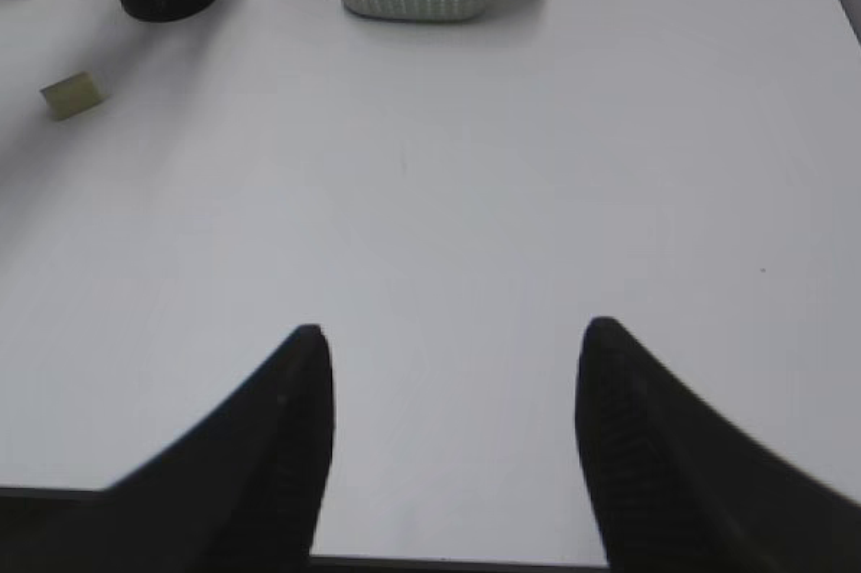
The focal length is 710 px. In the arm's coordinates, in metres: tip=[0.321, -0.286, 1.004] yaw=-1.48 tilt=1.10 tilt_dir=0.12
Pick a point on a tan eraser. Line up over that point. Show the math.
Tan eraser: at (72, 95)
Spot straight below the gripper: below the image
Gap right in the image ~ -0.258 m
Gap up in the image ~ 0.310 m
Image right, in the arm's axes = (cos(yaw), sin(yaw)) = (cos(-1.48), sin(-1.48)) = (0.091, -0.996)
Image up, in the arm's axes = (-sin(yaw), cos(yaw)) = (0.996, 0.091)
Move = gap right * image right + gap up * image up = -0.258 * (0.091, -0.996) + 0.310 * (0.996, 0.091) = (0.285, 0.285) m
New position = tip + move = (0.321, -0.286) + (0.285, 0.285) = (0.606, -0.001) m
Length of the move = sqrt(0.285**2 + 0.285**2) = 0.403 m
Lined up already (within 0.02 m)? 0.403 >= 0.02, so no
